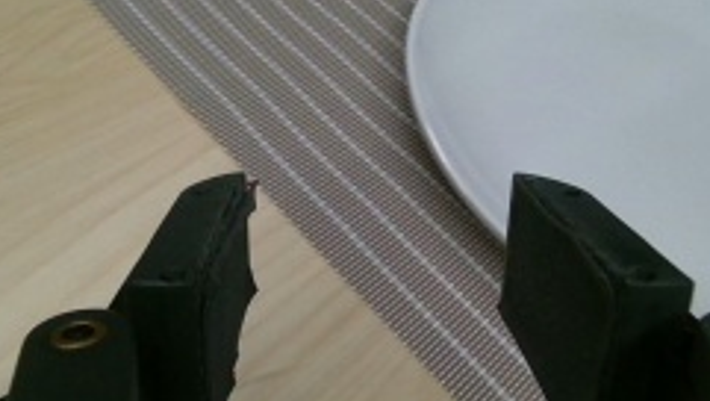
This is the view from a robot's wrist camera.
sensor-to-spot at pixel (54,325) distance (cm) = 6.9
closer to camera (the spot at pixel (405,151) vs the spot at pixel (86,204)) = spot at pixel (86,204)
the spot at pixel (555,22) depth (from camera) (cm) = 28.8
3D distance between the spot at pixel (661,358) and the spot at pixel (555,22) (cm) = 24.7
